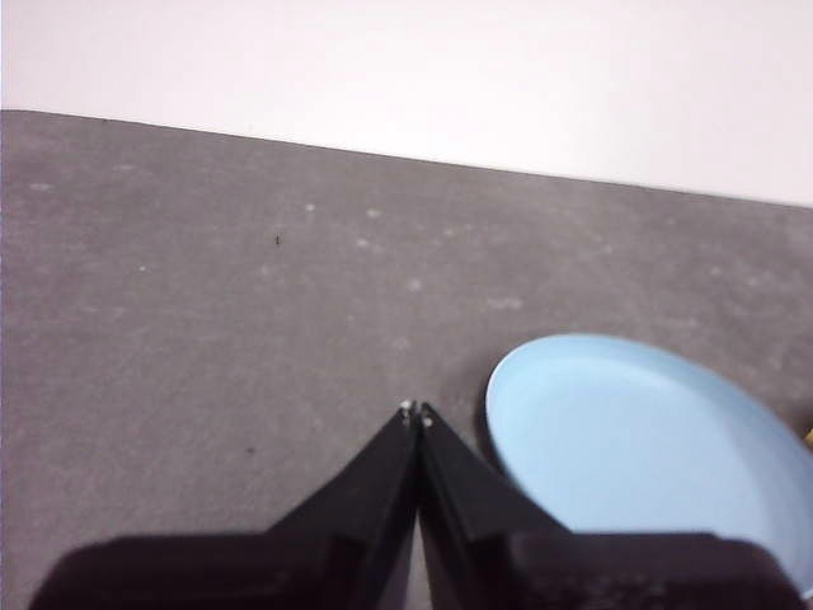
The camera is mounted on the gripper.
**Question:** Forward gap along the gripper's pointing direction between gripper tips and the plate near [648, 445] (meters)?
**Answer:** Roughly 0.190 m.

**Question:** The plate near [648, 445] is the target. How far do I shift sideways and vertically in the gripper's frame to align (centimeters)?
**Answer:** It's 14.3 cm right and 13.4 cm down in the gripper's frame.

